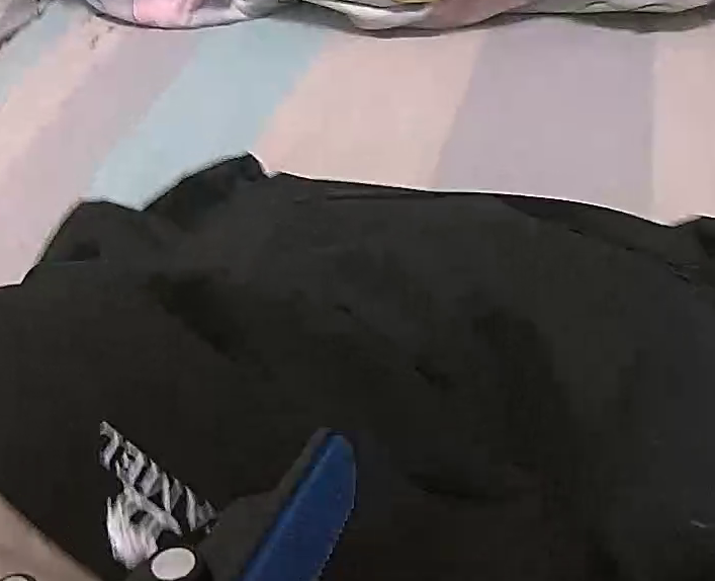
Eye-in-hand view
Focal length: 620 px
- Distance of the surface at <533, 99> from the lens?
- 439mm.
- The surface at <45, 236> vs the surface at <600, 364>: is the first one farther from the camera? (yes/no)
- Yes.
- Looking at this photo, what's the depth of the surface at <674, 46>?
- 446mm.
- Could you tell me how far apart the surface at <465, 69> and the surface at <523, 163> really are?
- 126mm.
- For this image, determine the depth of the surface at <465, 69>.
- 478mm.
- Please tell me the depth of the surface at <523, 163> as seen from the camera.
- 399mm.
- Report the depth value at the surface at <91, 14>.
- 743mm.
